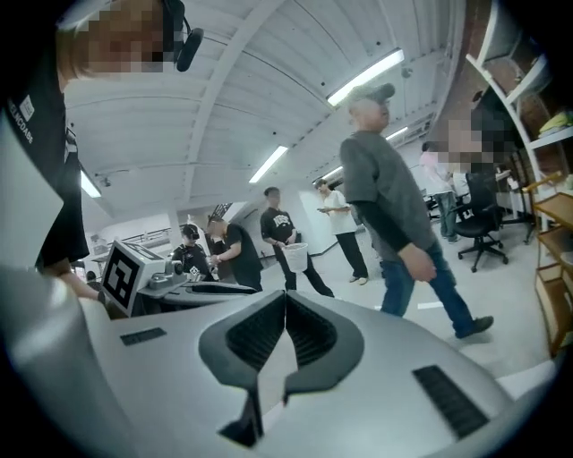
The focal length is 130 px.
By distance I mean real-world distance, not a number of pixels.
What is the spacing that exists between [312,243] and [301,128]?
3.40m

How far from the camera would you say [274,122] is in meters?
1.97

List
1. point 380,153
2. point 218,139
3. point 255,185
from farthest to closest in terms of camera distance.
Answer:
point 255,185
point 218,139
point 380,153

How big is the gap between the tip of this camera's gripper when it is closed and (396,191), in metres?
0.61

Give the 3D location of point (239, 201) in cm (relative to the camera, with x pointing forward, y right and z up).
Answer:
(415.5, -152.9, 73.0)

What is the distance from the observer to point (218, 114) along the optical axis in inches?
57.25

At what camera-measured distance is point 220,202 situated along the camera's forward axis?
3.67m

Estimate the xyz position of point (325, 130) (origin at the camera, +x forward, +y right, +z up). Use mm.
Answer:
(2473, 801, 1999)

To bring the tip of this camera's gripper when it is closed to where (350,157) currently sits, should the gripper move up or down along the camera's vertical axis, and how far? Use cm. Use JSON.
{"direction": "up", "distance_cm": 34.9}

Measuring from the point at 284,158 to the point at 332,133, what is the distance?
4.363 ft

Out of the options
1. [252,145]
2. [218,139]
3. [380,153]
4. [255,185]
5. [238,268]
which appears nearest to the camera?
[380,153]

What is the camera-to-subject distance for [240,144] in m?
2.21

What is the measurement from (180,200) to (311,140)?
11.424ft

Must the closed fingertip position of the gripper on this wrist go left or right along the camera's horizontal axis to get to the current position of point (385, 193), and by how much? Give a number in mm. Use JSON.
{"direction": "right", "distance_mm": 418}

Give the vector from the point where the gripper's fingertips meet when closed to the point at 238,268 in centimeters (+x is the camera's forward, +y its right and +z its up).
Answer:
(135.3, -55.2, -45.4)

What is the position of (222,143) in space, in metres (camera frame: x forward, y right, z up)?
(2.004, -1.120, 1.399)

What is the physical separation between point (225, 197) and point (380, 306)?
4254 millimetres

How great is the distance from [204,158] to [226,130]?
73.5 cm

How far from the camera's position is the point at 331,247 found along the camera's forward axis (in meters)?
4.87

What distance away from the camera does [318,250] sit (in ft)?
14.54

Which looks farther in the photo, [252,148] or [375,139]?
[252,148]

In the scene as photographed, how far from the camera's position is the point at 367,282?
1.76m

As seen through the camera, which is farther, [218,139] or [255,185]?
[255,185]

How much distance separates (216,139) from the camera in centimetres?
186.5

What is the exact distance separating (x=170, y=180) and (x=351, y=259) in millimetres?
3636

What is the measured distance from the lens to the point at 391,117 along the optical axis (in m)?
2.39

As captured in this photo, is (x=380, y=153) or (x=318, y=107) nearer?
(x=380, y=153)
